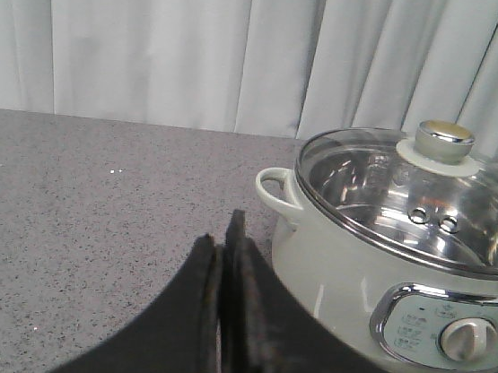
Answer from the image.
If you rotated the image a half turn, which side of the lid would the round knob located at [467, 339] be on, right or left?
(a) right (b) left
(b)

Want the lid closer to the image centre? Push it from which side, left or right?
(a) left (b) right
(b)

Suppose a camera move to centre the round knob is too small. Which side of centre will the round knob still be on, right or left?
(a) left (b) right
(b)

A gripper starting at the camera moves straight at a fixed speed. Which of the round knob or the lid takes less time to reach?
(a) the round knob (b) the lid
(a)

